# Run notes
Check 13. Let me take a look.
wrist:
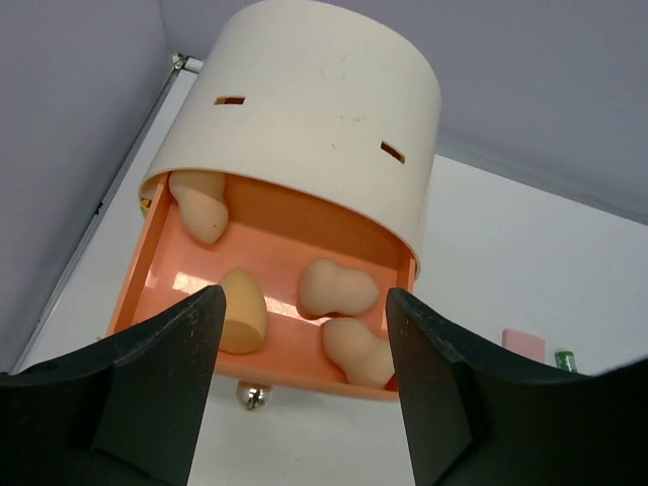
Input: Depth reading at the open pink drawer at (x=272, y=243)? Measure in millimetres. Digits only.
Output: 295
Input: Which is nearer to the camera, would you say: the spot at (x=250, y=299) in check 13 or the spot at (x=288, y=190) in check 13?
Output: spot at (x=250, y=299) in check 13
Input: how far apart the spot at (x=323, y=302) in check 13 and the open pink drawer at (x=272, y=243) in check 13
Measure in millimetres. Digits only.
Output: 61
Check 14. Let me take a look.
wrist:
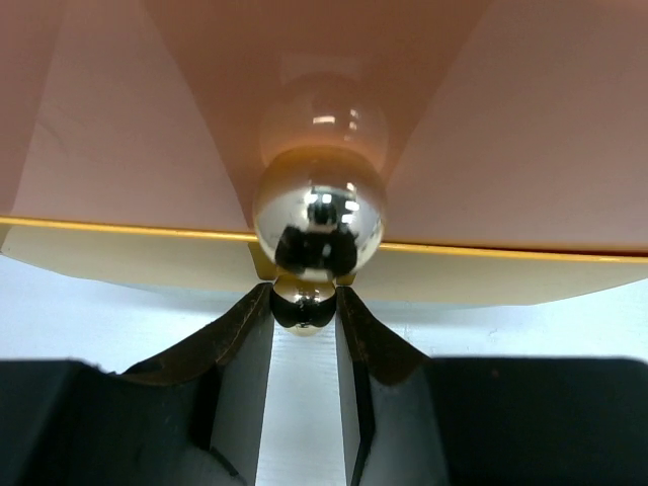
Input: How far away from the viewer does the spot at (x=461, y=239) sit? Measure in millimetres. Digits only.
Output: 121
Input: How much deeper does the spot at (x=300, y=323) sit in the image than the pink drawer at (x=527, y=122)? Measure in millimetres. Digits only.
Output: 66
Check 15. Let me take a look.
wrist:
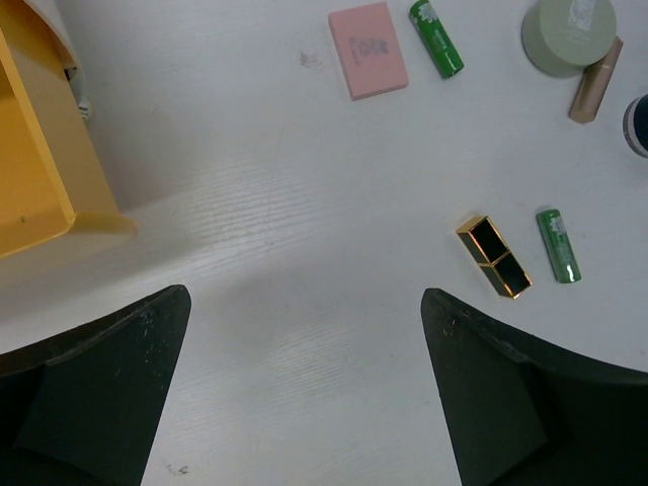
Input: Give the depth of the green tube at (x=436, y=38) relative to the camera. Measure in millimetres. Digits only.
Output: 336
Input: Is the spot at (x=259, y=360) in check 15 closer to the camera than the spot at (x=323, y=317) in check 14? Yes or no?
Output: No
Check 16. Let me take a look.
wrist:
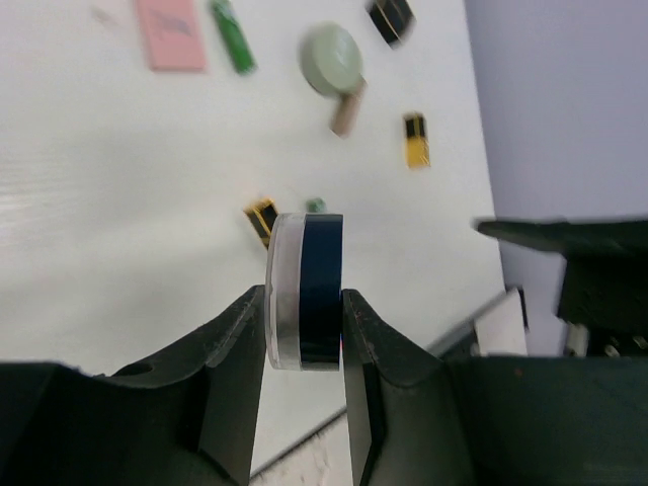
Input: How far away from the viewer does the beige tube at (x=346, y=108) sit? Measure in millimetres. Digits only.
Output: 472
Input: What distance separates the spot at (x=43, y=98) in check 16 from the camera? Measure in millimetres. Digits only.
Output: 288
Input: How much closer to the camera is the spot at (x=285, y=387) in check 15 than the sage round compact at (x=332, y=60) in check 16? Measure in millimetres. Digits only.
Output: 112
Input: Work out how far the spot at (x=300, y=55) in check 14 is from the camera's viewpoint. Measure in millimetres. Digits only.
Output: 61
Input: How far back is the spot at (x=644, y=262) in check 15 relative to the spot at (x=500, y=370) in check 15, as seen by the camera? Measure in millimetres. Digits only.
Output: 296
